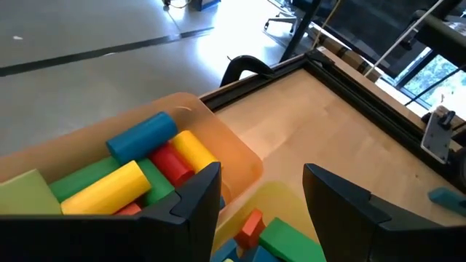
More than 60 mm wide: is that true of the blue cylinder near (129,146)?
nope
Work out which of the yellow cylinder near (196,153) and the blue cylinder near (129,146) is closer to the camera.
blue cylinder
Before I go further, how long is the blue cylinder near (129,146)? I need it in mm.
64
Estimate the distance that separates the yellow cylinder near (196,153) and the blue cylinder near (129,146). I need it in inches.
2.7
